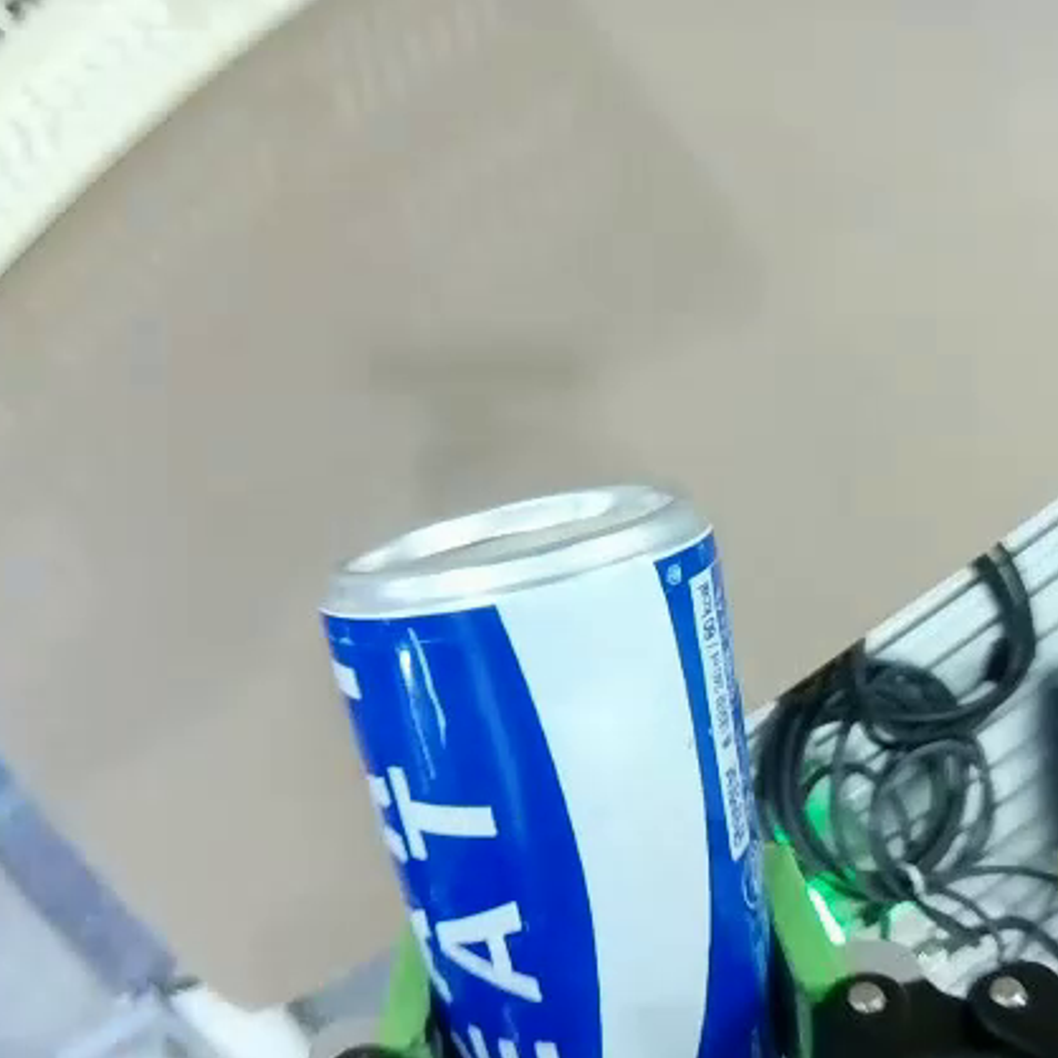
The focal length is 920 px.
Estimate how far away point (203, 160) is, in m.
0.30
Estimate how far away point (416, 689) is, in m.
0.10
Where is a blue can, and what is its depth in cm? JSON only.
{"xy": [550, 828], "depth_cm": 9.9}
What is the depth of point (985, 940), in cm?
55.2
